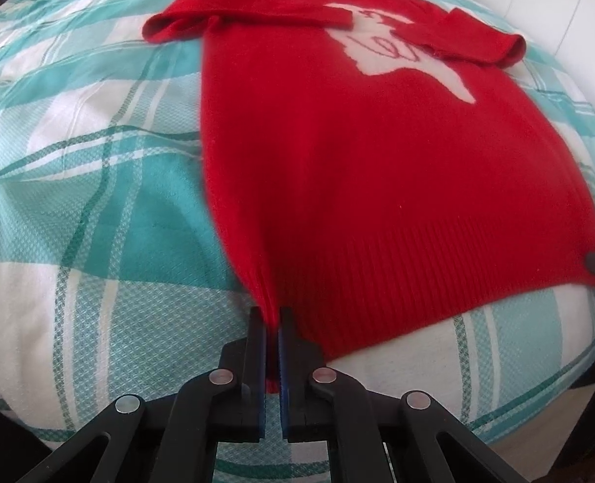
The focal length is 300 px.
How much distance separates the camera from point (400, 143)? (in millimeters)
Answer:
158 mm.
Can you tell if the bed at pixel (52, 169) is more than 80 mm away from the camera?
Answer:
Yes.
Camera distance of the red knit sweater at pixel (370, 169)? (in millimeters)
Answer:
147 mm.
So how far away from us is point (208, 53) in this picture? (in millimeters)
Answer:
198 mm.
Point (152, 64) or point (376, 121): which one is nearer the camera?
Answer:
Point (376, 121).
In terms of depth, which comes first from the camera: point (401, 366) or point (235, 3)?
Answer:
Point (401, 366).
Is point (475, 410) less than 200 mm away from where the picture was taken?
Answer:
Yes.
